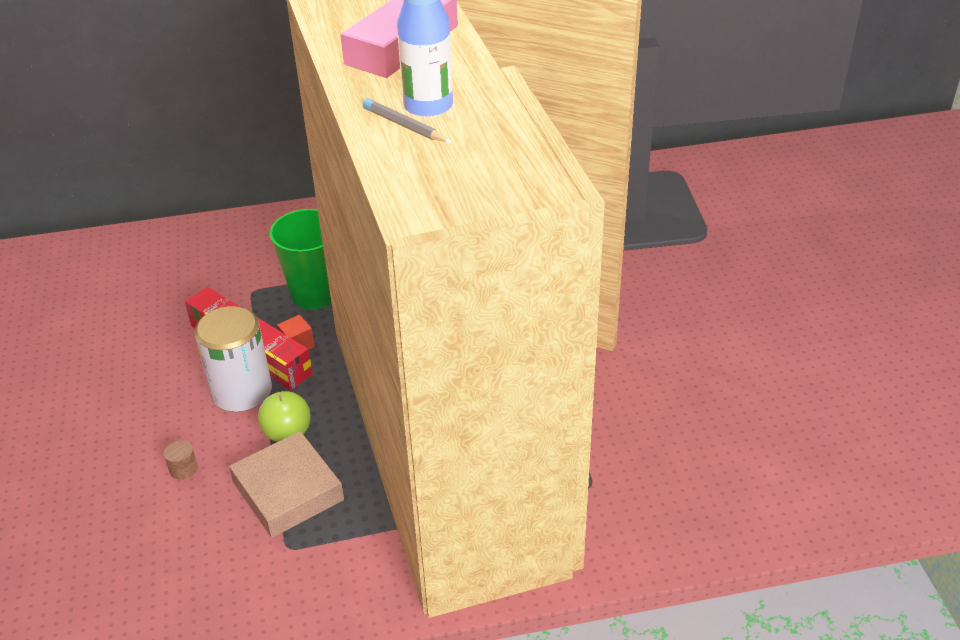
What distance separates the cylinder located at (180, 459) from the camera?
Answer:
It's about 1.27 m away.
What's the depth to the cube located at (298, 331)?
Answer:
Approximately 1.42 m.
So how far away from us is the box located at (286, 483) in this picture?
Answer:
I'd estimate 1.24 m.
